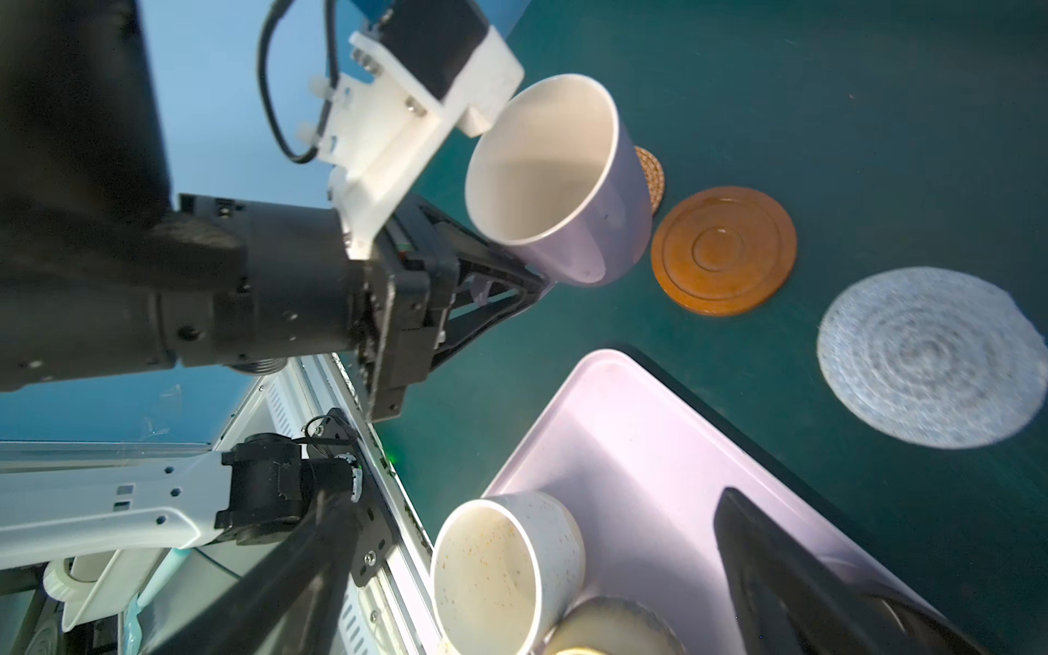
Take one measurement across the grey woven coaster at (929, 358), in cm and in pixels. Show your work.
True size ≈ 11.0 cm
Edges: (932, 267), (932, 447)
Size in pixels = 447 - 267 = 180 px
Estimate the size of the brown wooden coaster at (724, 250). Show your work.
True size ≈ 10.9 cm
Edges: (701, 191), (747, 311)
Size in pixels = √((747 - 701)² + (311 - 191)²) = 129 px
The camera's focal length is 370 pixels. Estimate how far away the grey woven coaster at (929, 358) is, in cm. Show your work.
Distance = focal length · true size / size in pixels = 370 · 11.0 / 180 = 22.6 cm
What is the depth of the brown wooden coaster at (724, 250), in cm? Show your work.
Distance = focal length · true size / size in pixels = 370 · 10.9 / 129 = 31.3 cm
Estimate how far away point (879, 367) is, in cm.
24.5
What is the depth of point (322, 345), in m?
0.143
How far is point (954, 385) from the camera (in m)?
0.226
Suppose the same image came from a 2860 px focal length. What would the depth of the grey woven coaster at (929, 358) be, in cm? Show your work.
Distance = focal length · true size / size in pixels = 2860 · 11.0 / 180 = 174.8 cm
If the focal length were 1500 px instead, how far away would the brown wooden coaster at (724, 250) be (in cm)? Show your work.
Distance = focal length · true size / size in pixels = 1500 · 10.9 / 129 = 126.7 cm
